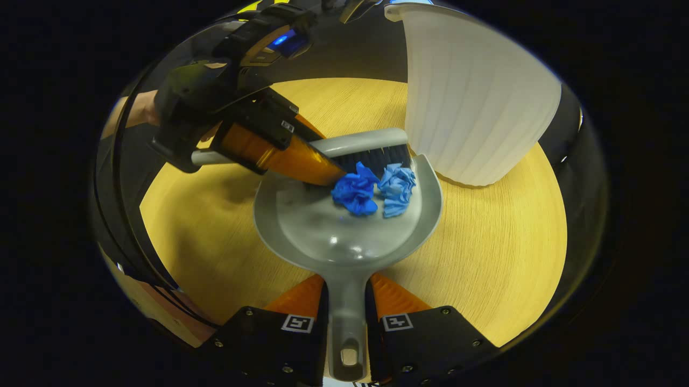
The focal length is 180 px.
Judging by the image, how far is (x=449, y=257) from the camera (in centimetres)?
17.0

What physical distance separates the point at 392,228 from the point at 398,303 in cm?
9.3

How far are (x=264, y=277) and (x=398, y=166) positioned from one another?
228 mm

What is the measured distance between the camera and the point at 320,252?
0.164 meters

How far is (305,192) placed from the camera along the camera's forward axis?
194mm

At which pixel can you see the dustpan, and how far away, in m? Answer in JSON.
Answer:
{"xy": [345, 226], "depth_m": 0.176}

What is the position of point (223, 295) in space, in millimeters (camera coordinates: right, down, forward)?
(-187, 171, 171)

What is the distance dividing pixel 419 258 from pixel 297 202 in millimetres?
161

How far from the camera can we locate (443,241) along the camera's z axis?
18.3 cm

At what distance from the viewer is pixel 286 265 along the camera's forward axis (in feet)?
0.630

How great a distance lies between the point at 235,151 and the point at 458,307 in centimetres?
29.2

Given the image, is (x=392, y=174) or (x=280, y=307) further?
(x=392, y=174)

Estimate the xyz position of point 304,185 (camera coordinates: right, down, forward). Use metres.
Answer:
(-0.048, -0.017, 0.198)

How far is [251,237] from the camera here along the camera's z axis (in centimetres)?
21.6

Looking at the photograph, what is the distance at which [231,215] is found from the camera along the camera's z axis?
237 millimetres

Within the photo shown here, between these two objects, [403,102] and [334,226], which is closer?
[334,226]

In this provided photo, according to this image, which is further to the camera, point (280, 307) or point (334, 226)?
point (334, 226)

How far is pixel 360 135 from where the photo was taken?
0.546ft
